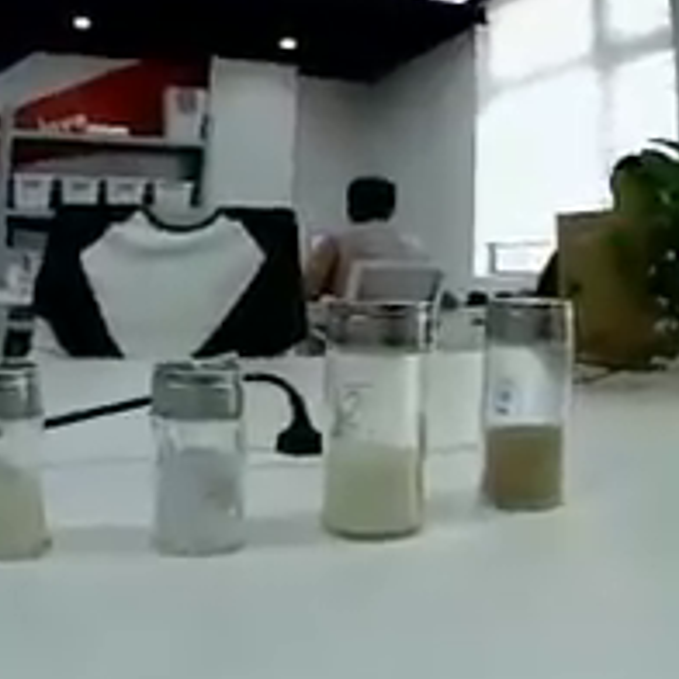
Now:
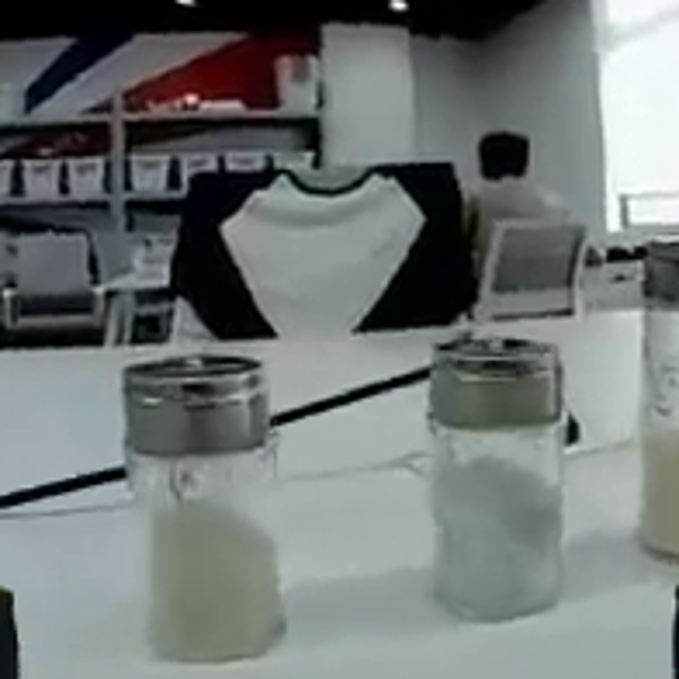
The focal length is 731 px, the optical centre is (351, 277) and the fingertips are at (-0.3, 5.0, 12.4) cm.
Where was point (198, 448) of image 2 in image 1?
out of view
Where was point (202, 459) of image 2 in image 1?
[1, 427]
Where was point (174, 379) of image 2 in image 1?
out of view
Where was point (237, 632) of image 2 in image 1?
[16, 542]
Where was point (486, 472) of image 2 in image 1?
[194, 455]
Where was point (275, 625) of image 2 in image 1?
[43, 541]
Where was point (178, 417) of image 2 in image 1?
out of view
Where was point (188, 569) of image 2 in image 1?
out of view
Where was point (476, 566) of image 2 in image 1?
[177, 516]
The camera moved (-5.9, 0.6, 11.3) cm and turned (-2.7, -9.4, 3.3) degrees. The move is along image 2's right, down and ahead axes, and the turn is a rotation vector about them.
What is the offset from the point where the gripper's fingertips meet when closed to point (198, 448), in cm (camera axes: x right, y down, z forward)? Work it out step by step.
Same point in image 1: out of view, so can't triangulate
Depth ≈ 19.7 cm
Right of the camera ≈ -4.3 cm
Down from the camera ≈ 4.8 cm
Offset = (right, down, depth) - fingertips = (-4.3, 4.8, 19.7) - (-0.3, 5.0, 12.4) = (-4.0, -0.2, 7.3) cm
Is that point where the fingertips would close? no
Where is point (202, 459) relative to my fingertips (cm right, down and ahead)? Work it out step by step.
Same point in image 1: (1, 427)
Lens distortion: too large to triangulate
Depth ≈ 19.7 cm
Right of the camera ≈ -4.2 cm
Down from the camera ≈ 5.1 cm
Offset = (right, down, depth) - fingertips = (-4.2, 5.1, 19.7) - (-0.3, 5.0, 12.4) = (-3.9, 0.1, 7.3) cm
Is that point where the fingertips would close? no
